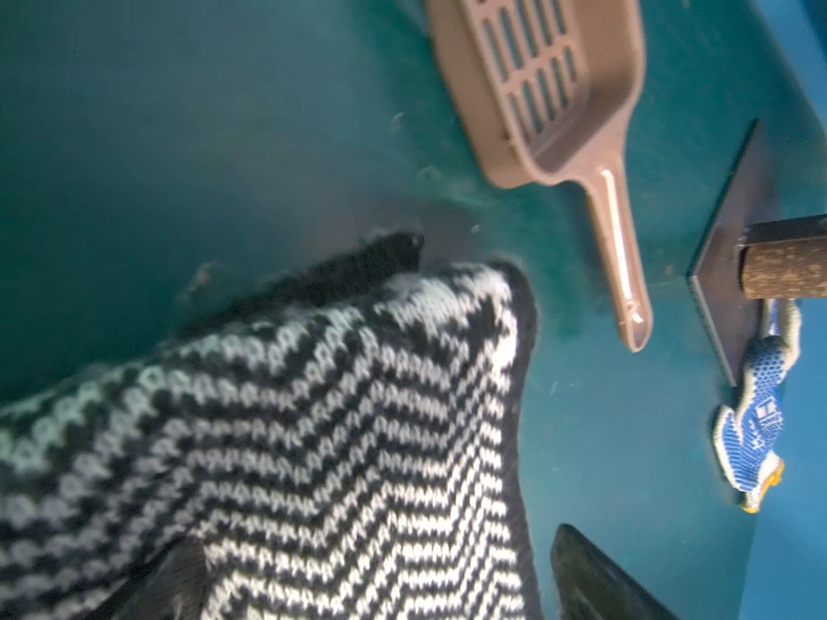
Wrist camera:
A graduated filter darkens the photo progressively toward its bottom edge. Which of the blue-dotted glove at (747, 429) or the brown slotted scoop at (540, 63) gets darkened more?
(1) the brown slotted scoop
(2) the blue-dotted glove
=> 2
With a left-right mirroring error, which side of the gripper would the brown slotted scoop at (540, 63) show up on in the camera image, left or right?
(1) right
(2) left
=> 2
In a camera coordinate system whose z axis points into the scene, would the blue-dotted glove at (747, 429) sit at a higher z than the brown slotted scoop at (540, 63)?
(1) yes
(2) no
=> 1
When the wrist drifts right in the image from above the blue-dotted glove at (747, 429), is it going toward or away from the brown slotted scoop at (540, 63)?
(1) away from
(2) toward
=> 1
